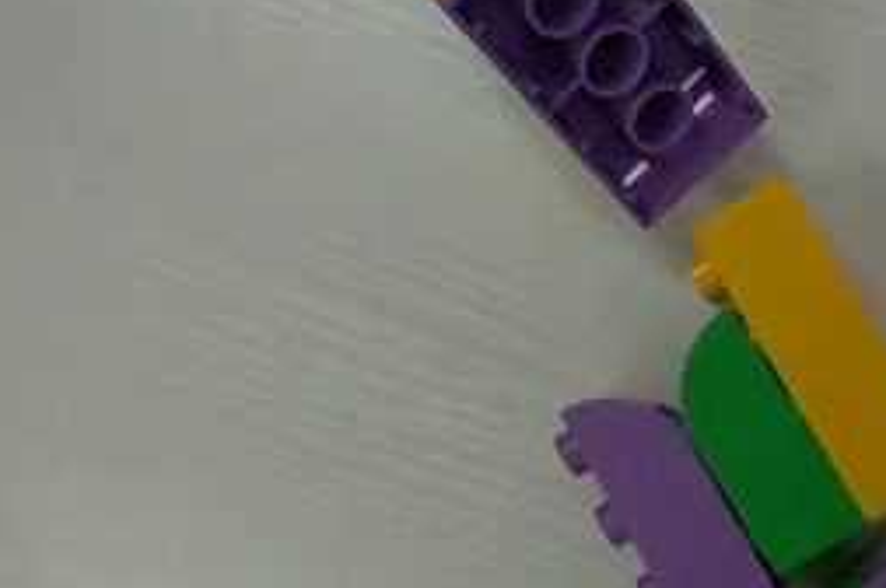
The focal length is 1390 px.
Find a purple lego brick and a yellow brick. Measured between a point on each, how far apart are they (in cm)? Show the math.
Purple lego brick: pixel (569, 1), depth ~ 22.9 cm
Yellow brick: pixel (772, 264), depth ~ 24.9 cm
Difference across the image ~ 5.5 cm
Depth difference = 24.9 - 22.9 = 2.0 cm
Distance = sqrt(difference across the image**2 + depth difference**2) = sqrt(5.5**2 + 2.0**2) = 5.9 cm
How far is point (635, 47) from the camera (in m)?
0.235
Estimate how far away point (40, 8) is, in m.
0.313
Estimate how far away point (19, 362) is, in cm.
32.0
